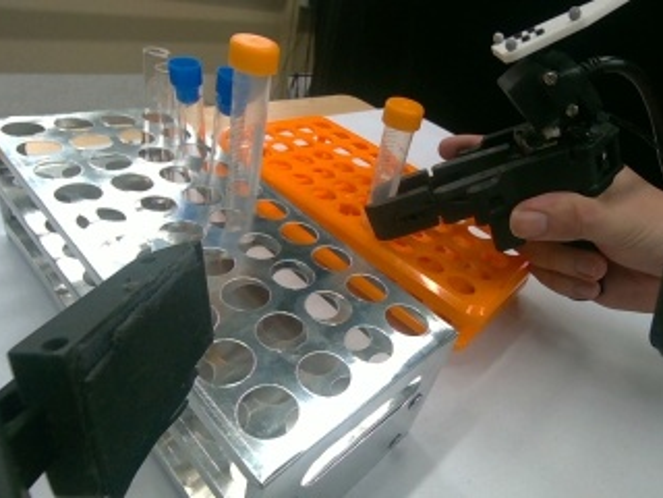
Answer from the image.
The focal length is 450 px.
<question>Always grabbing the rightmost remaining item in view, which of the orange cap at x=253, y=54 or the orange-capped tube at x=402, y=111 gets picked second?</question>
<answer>the orange cap</answer>
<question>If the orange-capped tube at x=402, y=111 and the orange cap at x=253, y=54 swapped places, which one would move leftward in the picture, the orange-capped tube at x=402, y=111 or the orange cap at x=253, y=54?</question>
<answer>the orange-capped tube</answer>
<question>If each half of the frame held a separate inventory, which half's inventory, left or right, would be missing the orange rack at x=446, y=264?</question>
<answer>left</answer>
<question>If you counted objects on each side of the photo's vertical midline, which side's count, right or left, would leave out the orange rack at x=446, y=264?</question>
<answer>left</answer>
